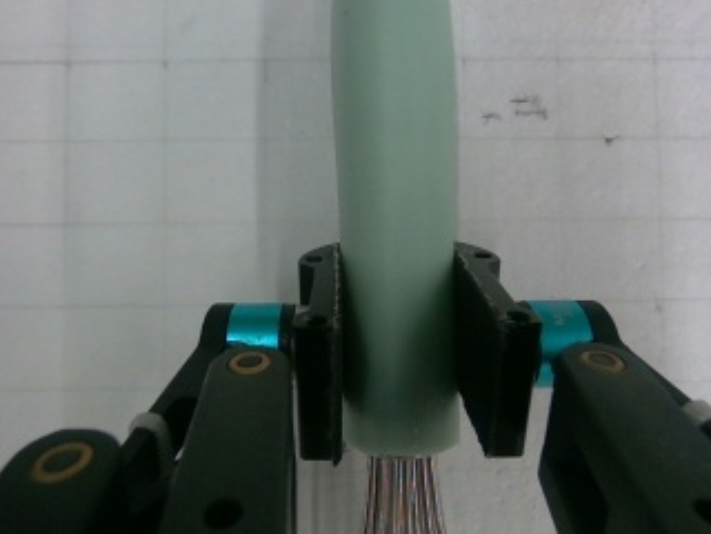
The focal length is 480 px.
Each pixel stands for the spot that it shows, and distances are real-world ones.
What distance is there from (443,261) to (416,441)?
2.9 cm

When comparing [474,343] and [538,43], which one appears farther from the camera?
[538,43]

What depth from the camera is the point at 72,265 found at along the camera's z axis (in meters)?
0.11

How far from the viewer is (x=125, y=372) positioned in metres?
0.11

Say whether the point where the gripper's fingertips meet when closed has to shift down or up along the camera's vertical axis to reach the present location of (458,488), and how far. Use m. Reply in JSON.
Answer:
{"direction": "down", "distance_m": 0.045}

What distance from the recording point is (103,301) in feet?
0.37

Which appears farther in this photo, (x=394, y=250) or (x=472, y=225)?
(x=472, y=225)

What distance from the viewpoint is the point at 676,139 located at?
4.66 inches

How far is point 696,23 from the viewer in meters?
0.12

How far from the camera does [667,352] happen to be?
0.382 ft

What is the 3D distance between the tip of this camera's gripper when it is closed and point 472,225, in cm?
2.7

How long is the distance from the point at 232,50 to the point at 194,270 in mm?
54

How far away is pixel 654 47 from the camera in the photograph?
0.12m

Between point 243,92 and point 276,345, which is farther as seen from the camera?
point 243,92

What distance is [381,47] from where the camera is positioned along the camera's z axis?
81 millimetres

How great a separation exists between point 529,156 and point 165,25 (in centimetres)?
9.4

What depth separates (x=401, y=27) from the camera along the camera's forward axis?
0.264 feet

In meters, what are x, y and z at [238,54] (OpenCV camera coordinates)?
(-0.028, -0.051, 0.116)

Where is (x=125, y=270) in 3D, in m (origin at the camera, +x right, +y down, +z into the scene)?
(-0.054, 0.001, 0.113)

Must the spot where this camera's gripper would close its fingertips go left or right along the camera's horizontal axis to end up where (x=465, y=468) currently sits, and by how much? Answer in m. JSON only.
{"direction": "right", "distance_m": 0.020}

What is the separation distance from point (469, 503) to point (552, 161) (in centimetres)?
8.4

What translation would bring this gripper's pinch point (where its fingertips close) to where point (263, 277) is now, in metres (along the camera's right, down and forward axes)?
(-0.028, -0.004, 0.001)

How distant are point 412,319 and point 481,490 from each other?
6.0cm

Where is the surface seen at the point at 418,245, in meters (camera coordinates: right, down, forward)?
(0.010, -0.003, 0.079)
